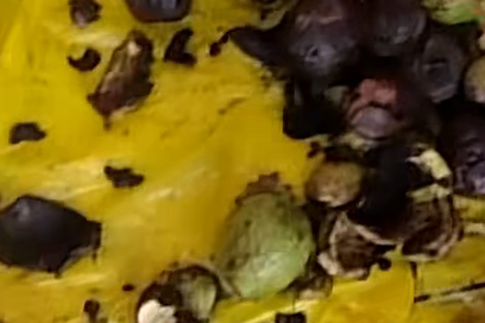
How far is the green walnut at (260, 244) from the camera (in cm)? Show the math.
Edge pixels: (265, 186), (265, 300)
True size: about 5.4 cm
Apparent size = 300 - 186 = 114 px
Focal length: about 850 px
Distance = focal length * true size / apparent size = 850 * 5.4 / 114 = 40.3 cm
